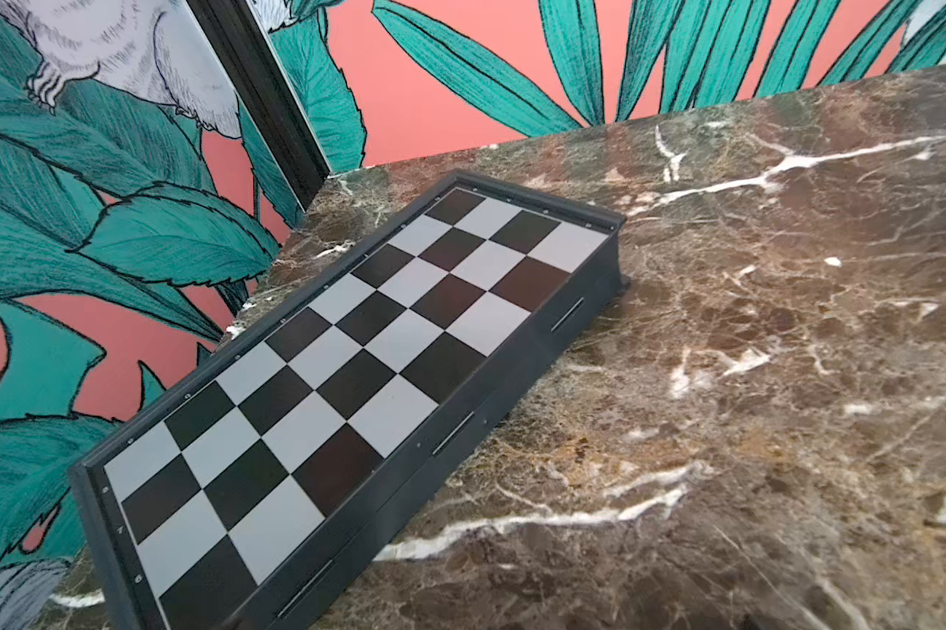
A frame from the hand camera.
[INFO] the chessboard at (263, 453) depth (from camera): 200 millimeters
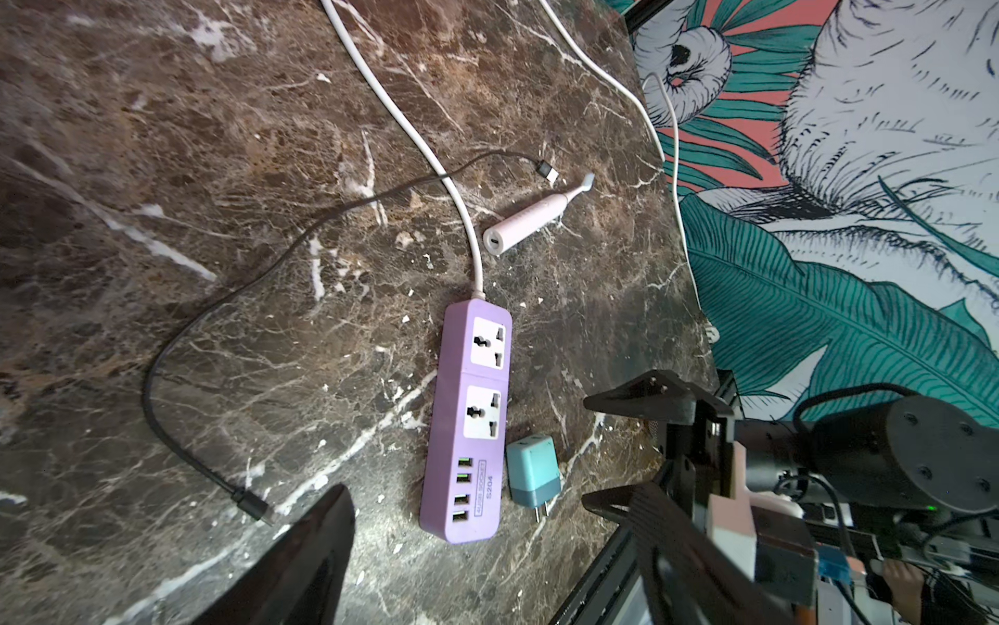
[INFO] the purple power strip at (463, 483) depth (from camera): 239 millimeters
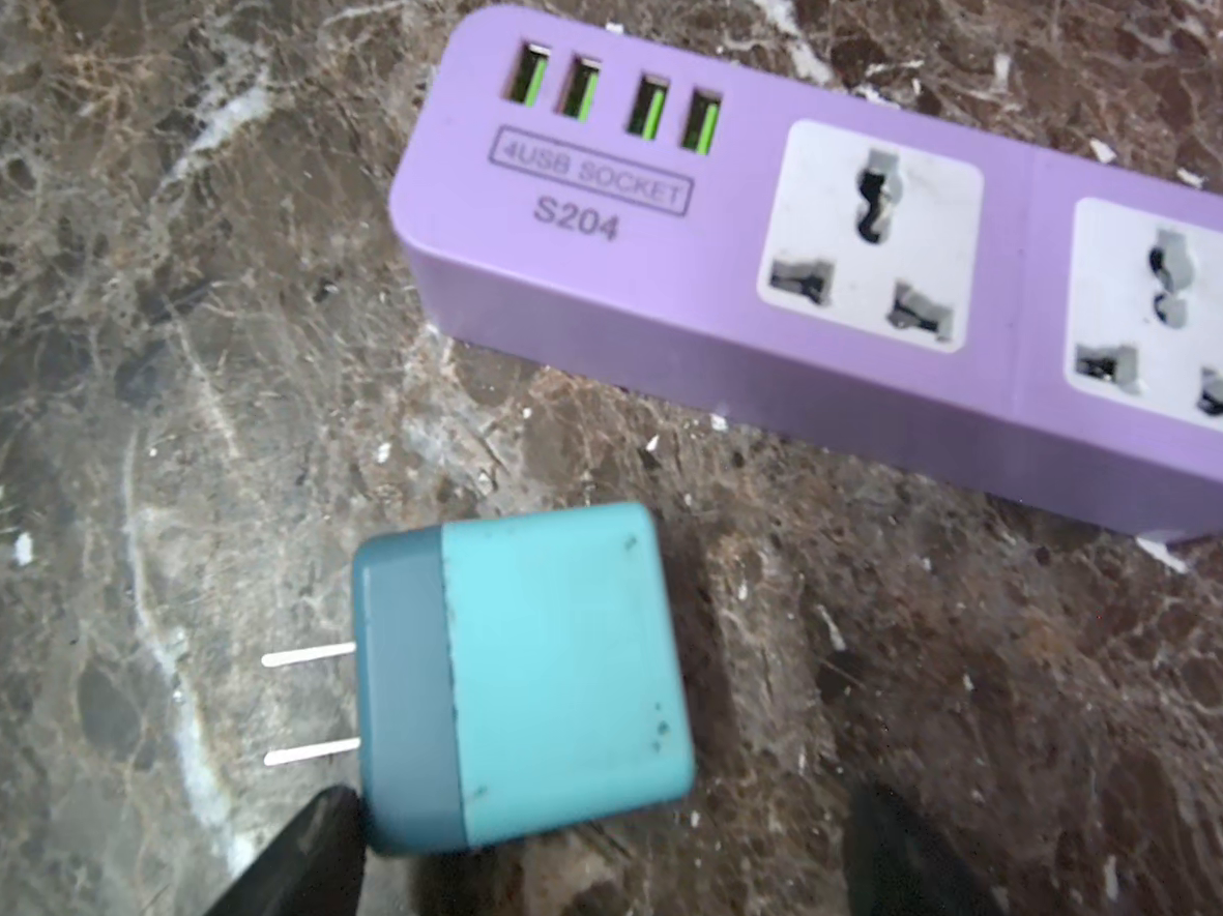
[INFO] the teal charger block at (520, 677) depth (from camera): 98 millimeters
